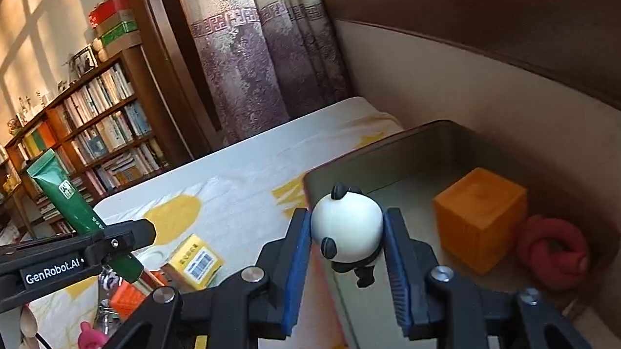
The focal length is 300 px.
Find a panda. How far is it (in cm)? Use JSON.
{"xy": [349, 227], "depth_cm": 10.5}
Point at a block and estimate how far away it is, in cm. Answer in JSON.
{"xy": [481, 222], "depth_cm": 17.9}
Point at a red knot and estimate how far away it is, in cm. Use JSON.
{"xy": [552, 252], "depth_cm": 16.3}
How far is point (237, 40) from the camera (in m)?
0.764
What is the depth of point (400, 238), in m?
0.097
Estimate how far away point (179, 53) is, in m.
1.702
